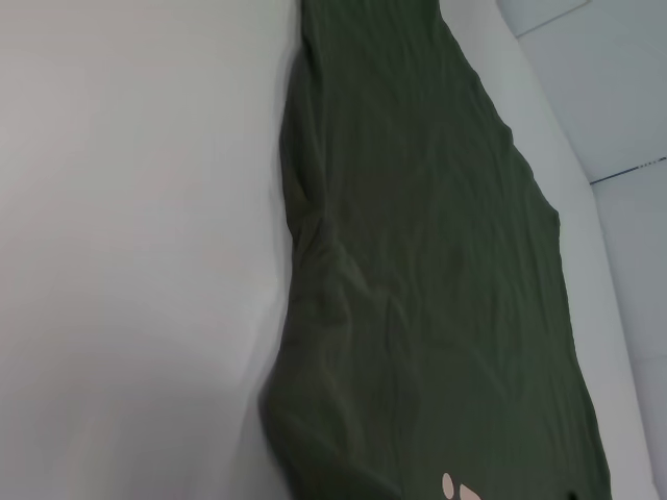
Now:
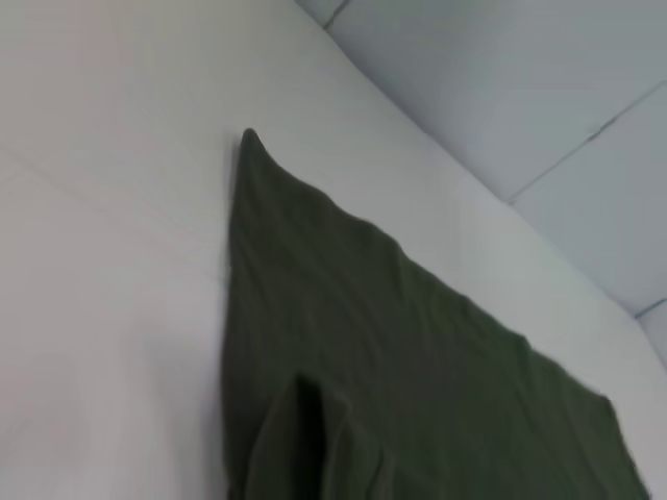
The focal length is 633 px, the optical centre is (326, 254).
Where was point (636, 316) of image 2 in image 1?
[591, 182]
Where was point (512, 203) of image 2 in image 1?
[521, 41]
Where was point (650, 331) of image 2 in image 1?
[600, 197]
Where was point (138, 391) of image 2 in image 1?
[235, 59]
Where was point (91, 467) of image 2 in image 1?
[205, 100]
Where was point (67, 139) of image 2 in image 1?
out of view
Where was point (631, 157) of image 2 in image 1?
[644, 23]
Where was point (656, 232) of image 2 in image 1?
[639, 104]
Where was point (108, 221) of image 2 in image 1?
out of view
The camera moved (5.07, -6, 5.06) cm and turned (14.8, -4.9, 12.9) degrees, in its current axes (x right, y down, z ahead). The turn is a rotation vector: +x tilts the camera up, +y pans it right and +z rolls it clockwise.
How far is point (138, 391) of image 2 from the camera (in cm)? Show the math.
In image 1: (235, 59)
Lens distortion: small
Without the rotation = (235, 59) rotated by (-14.8, 4.9, -12.9) degrees = (271, 246)
Parallax in y = 246 − 391 = -145 px
Pixels from centre = 246 − 254 = -8 px
Depth = (focal length × move down − pixels from centre × move ahead) ÷ parallax = (633 × (-6) − (-8) × 5.06) ÷ (-145) = (-3798 − (-40.48)) ÷ (-145) = -3757.52 ÷ (-145) = 25.9 cm
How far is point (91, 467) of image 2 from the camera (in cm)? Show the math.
In image 1: (205, 100)
Lens distortion: small
Without the rotation = (205, 100) rotated by (-14.8, 4.9, -12.9) degrees = (250, 290)
Parallax in y = 290 − 467 = -177 px
Pixels from centre = 290 − 254 = 36 px
Depth = (focal length × move down − pixels from centre × move ahead) ÷ parallax = (633 × (-6) − 36 × 5.06) ÷ (-177) = (-3798 − 182.16) ÷ (-177) = -3980.16 ÷ (-177) = 22.5 cm
